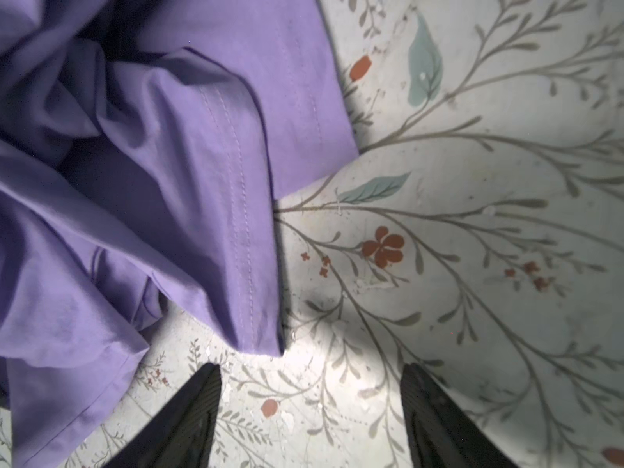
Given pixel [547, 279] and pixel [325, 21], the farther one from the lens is pixel [325, 21].
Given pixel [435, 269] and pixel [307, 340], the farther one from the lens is pixel [307, 340].
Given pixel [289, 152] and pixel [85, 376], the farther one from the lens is pixel [85, 376].
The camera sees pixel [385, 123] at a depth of 4.1 in.
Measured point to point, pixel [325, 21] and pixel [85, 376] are 8.6 in apart.
